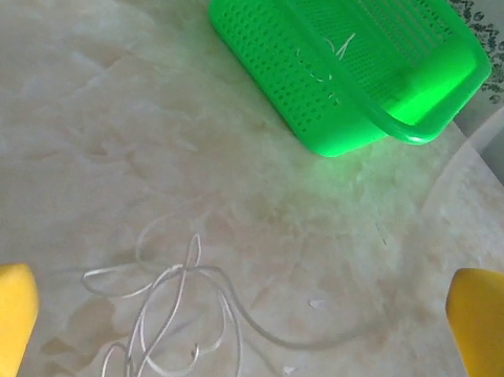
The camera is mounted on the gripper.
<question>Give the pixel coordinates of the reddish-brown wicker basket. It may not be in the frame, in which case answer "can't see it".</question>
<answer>can't see it</answer>
